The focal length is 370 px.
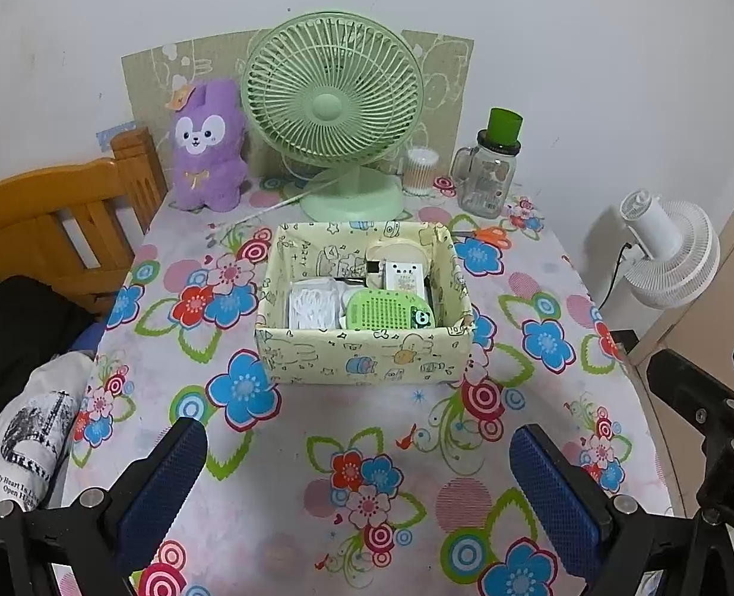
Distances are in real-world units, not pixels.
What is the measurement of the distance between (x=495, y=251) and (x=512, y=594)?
46.8 cm

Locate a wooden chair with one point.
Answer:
(38, 235)

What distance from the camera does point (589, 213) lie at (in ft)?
2.593

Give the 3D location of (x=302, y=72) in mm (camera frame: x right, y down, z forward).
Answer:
(-67, -245, 336)

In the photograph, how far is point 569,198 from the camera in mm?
754

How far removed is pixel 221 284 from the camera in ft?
1.526

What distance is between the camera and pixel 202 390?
362 mm

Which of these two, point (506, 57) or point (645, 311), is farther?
point (645, 311)

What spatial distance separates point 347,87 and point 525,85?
41.1cm

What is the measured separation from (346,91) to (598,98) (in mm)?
572

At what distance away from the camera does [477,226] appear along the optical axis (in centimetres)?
58.3

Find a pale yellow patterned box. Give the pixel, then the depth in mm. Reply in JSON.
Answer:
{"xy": [364, 360], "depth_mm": 333}

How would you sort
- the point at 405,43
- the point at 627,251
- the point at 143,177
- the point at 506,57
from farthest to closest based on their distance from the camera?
the point at 627,251 > the point at 143,177 > the point at 506,57 > the point at 405,43

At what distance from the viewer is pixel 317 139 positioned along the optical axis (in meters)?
0.407

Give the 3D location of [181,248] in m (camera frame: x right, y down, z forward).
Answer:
(-0.287, -0.080, 0.511)

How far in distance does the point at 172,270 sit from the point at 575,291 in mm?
608

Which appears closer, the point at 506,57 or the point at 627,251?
the point at 506,57

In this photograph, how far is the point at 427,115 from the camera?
59.6 centimetres

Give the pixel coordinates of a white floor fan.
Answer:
(667, 253)

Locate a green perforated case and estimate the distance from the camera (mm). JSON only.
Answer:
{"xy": [388, 312], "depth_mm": 373}

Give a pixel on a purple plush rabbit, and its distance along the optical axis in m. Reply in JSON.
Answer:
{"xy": [207, 146], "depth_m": 0.499}

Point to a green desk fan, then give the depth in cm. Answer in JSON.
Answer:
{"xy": [335, 104], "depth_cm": 36.3}

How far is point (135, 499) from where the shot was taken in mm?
63
